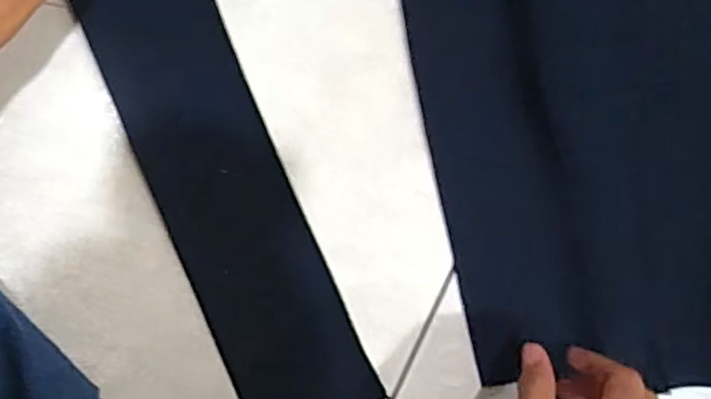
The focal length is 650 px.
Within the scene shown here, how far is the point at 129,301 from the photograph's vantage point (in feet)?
1.36

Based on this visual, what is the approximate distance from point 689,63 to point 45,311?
47.1cm

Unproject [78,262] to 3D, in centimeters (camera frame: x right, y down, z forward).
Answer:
(-18.0, 4.2, 39.8)

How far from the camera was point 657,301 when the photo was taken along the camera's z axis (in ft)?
1.75

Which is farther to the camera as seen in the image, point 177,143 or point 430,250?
point 430,250

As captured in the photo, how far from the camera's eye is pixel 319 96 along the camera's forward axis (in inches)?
17.21

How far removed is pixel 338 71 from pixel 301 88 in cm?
2.7

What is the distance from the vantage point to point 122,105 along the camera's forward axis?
1.290 feet

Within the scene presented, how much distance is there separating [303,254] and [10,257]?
0.20m

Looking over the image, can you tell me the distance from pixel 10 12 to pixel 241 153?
0.18m

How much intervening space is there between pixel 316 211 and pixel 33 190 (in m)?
0.19

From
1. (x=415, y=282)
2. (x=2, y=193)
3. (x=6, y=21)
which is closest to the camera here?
(x=6, y=21)

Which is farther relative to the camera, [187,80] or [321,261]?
[321,261]

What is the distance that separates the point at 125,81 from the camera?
1.285 ft

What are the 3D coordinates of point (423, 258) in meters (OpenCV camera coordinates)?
(0.042, 0.040, 0.477)

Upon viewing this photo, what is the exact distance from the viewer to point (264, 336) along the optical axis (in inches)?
17.53

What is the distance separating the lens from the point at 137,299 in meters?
0.41

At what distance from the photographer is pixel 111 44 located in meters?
0.39

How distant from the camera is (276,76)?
426mm

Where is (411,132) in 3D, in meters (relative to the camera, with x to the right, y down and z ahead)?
(0.034, -0.046, 0.463)

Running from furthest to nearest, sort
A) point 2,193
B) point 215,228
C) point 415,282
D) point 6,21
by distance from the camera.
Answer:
point 415,282 → point 215,228 → point 2,193 → point 6,21

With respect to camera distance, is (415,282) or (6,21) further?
(415,282)

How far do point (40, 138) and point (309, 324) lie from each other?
0.22 meters
